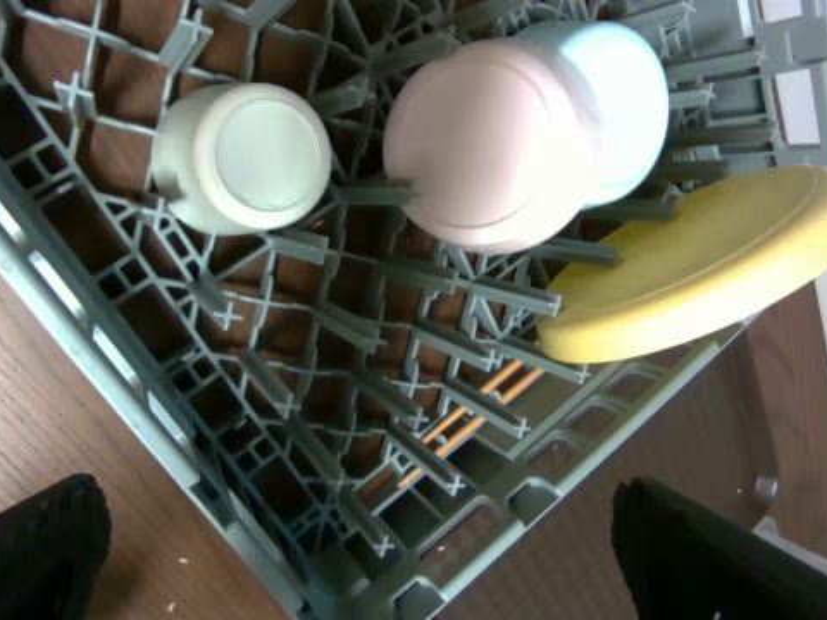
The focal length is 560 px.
(1) Compute the distance along the gripper's forward axis from the finger tips to the yellow plate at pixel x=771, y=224. Measure in centimetres. Digits only.
Solution: 19.1
(2) By how much, and which way, is the dish rack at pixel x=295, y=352 off to the side of the gripper, in centimetres?
Solution: 3.8 to the left
(3) Tell me the along-axis distance from the gripper's tips to the dish rack. Measure in centimetres. Digits only.
Solution: 24.4
(4) If the gripper were to line up with the yellow plate, would it shift left or right?
Solution: right
